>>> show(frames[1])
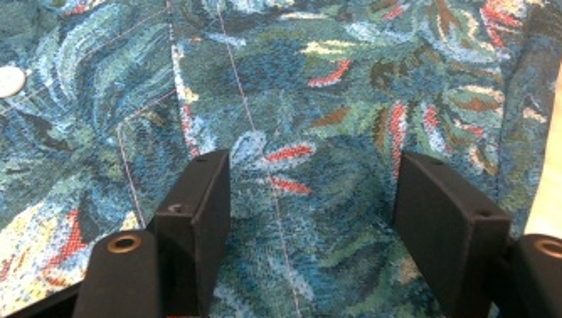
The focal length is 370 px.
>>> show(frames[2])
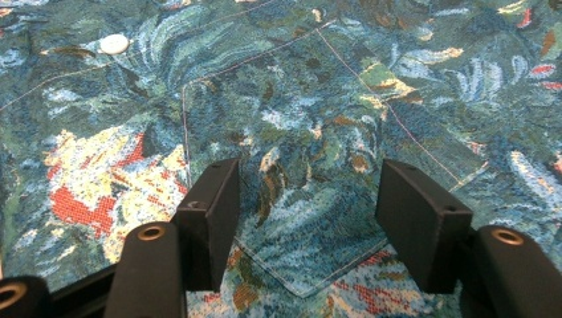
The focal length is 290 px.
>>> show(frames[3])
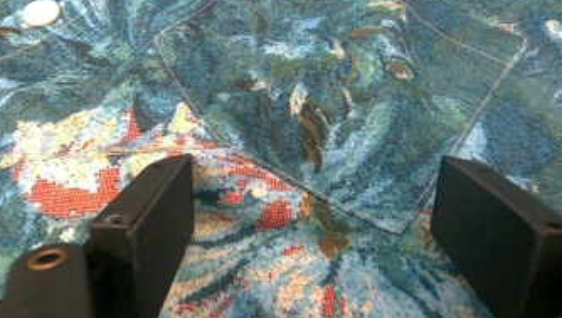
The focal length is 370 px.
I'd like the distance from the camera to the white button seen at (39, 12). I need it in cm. Roughly 13.3 cm.
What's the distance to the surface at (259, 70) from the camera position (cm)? Roughly 12.3 cm.
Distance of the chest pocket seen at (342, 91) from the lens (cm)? Roughly 12.0 cm.
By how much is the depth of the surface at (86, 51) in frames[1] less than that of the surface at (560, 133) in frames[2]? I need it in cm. 4.9 cm.
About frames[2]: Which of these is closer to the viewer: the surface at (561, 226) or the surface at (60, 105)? The surface at (561, 226).
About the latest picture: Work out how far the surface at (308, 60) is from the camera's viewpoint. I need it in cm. Roughly 12.5 cm.
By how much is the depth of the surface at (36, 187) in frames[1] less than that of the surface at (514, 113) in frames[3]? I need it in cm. 2.0 cm.
